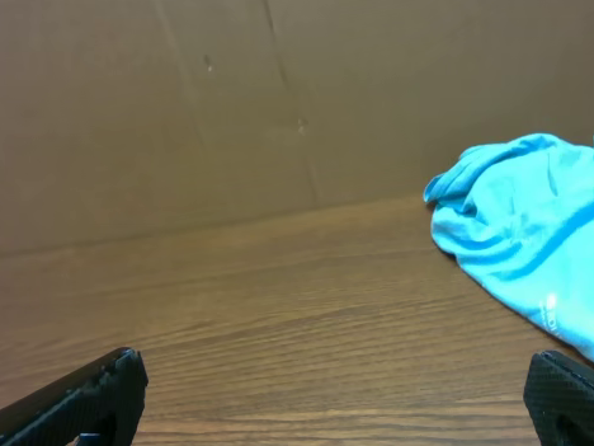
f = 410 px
Operator: Need the farther of the spot at pixel column 429, row 196 and the spot at pixel column 128, row 264 from the camera.
Robot: the spot at pixel column 128, row 264
Operator: What's the range from the camera to the spot at pixel column 466, row 303 (m)?
Robot: about 0.369 m
Operator: Out of the spot at pixel column 416, row 389 and the spot at pixel column 286, row 262, which is closer in?
Robot: the spot at pixel column 416, row 389
Operator: Depth estimate for the spot at pixel column 290, row 139, please. In m, please.
Robot: about 0.600 m
Operator: Range to the spot at pixel column 282, row 112 (m)?
Robot: about 0.584 m
